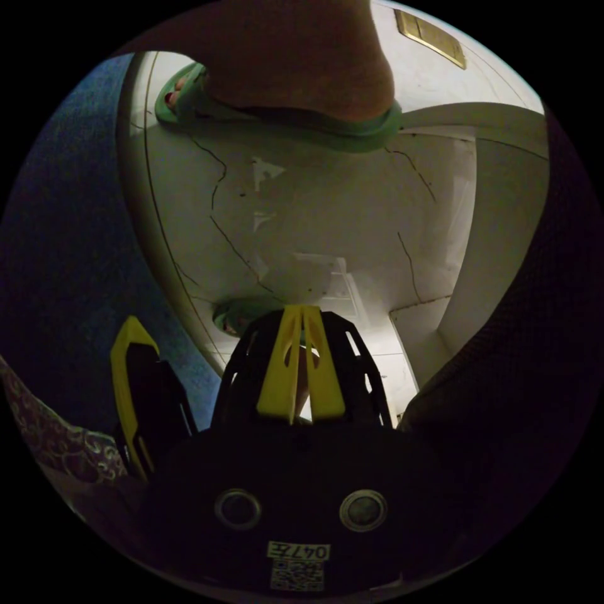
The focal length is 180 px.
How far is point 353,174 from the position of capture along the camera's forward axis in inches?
7.15

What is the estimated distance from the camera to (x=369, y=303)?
0.351 meters

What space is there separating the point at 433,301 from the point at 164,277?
58.0 centimetres

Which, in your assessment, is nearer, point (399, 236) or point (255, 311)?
point (399, 236)

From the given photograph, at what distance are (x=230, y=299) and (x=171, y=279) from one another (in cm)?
12.7

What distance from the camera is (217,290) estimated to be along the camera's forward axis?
31.0cm

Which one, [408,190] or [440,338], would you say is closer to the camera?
[408,190]

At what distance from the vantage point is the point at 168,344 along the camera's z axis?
23.1 centimetres

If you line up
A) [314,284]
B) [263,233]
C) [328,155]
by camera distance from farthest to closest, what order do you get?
[314,284] → [263,233] → [328,155]

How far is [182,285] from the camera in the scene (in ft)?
0.972

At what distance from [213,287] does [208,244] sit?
0.288 ft

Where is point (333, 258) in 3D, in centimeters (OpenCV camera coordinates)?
(4.7, -7.9, 27.3)

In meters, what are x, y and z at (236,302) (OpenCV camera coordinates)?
(-0.132, -0.010, 0.330)

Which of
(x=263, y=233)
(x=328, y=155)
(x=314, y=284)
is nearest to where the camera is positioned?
(x=328, y=155)

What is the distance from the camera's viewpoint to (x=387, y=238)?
0.248 meters

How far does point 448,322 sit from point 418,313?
0.085 metres

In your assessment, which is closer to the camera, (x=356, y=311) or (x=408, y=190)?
(x=408, y=190)

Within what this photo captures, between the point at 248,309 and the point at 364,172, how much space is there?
29.7 centimetres

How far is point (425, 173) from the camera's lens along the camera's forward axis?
0.169m

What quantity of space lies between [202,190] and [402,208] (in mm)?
283

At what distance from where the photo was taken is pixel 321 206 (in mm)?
213

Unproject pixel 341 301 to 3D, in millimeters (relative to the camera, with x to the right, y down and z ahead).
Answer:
(73, -13, 342)

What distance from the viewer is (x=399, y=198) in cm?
20.0
